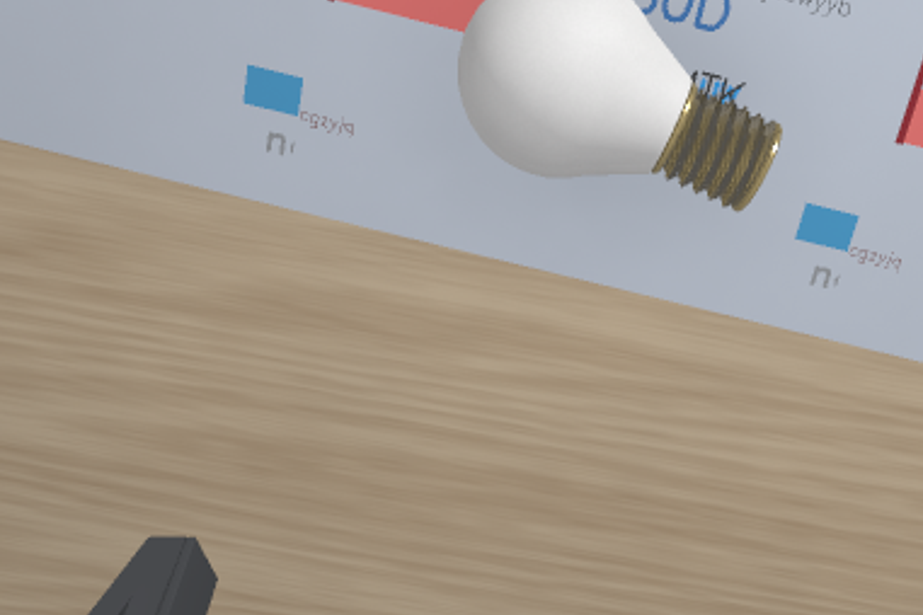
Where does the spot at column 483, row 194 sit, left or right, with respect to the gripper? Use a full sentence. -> In the photo, the spot at column 483, row 194 is found to the left of the gripper.
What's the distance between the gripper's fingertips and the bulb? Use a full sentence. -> The Euclidean distance from the gripper fingertips to the bulb is 12.7 centimeters.
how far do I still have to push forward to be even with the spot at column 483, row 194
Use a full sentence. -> The along-axis distance from the fingertips to the spot at column 483, row 194 works out to 15.8 centimeters.
